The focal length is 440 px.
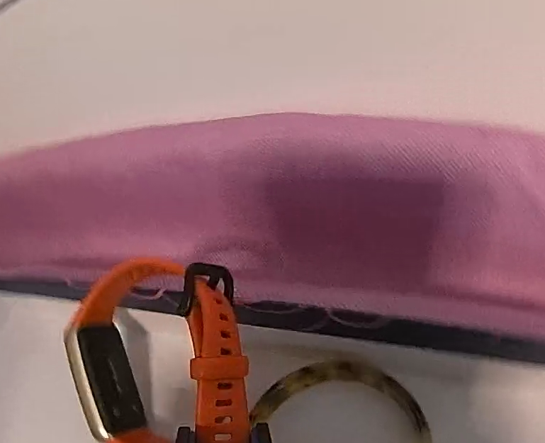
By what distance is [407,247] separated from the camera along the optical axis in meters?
0.188

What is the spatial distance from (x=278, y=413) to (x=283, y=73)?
137 mm

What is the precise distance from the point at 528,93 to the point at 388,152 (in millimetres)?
66

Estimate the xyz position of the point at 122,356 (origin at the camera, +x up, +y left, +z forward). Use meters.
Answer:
(-0.047, 0.053, 0.142)

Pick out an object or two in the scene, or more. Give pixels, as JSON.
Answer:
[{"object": "orange watch band", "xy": [217, 383]}, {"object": "mottled bangle", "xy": [419, 439]}]

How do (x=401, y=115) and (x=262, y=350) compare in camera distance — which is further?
(x=401, y=115)

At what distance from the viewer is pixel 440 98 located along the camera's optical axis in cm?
16.5

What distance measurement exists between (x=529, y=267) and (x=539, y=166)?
46 millimetres

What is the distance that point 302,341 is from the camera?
146 millimetres

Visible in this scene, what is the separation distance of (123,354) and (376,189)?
0.119 m

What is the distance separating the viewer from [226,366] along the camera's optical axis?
118 mm

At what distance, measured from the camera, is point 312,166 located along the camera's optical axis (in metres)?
0.185

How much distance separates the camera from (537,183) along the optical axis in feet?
0.491

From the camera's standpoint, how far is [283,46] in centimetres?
17.2

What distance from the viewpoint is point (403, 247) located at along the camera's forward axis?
0.620 ft

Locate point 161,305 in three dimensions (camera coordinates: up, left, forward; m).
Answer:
(-0.032, 0.042, 0.161)

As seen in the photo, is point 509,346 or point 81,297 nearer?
point 509,346

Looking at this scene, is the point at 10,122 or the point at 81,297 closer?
the point at 81,297
